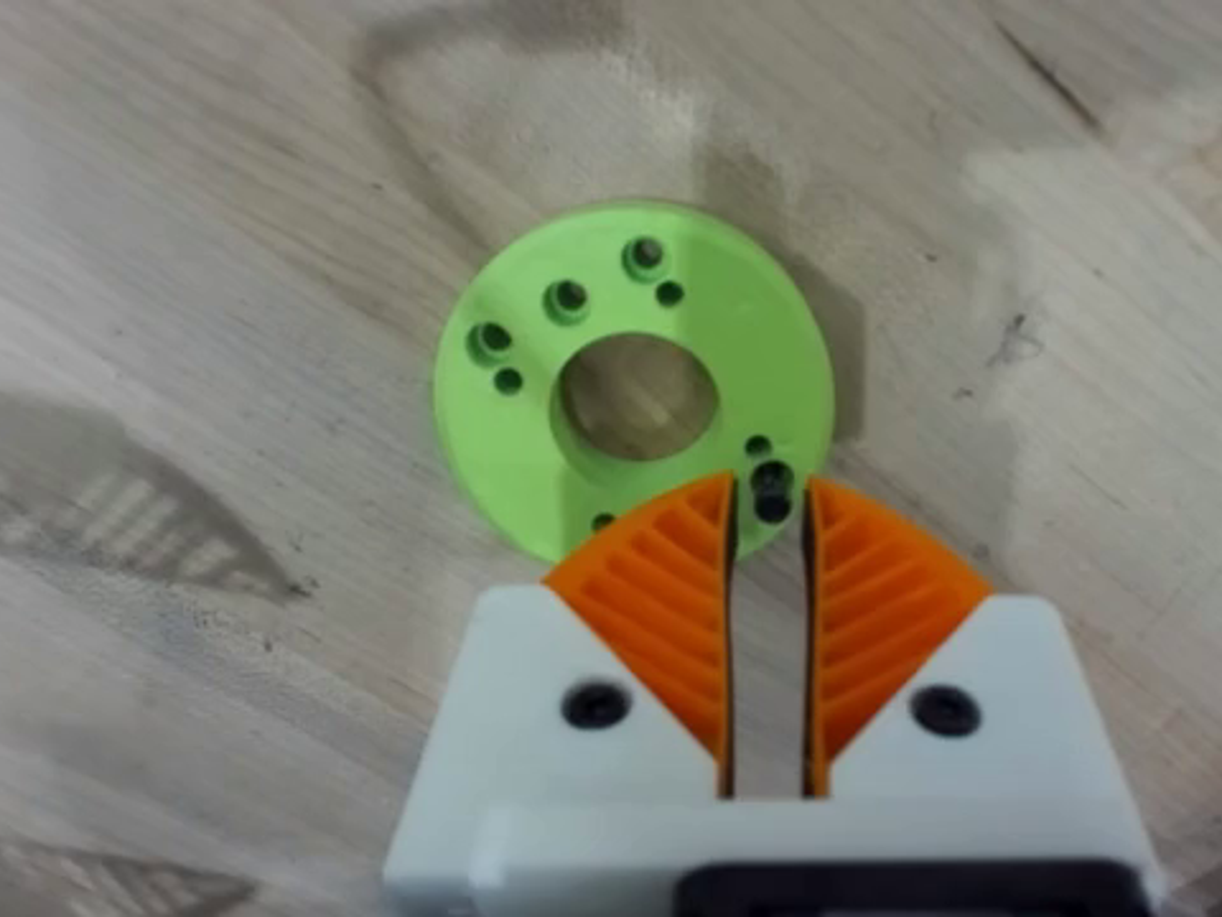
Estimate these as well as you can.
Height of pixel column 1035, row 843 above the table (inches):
6
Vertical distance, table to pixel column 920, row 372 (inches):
0
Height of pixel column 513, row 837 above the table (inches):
6
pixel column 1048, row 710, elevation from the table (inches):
5
